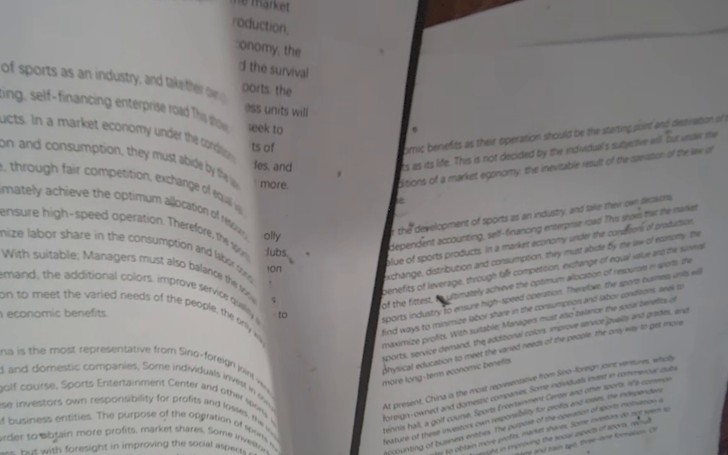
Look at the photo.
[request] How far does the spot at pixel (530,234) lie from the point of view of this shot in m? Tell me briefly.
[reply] I'd estimate 0.181 meters.
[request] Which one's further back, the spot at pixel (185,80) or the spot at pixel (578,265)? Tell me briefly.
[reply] I think the spot at pixel (578,265).
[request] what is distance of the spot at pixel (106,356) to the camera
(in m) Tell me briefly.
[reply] 0.128 meters.
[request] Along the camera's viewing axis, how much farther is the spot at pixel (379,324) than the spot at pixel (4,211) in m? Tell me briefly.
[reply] The spot at pixel (379,324) is 0.059 meters farther back.
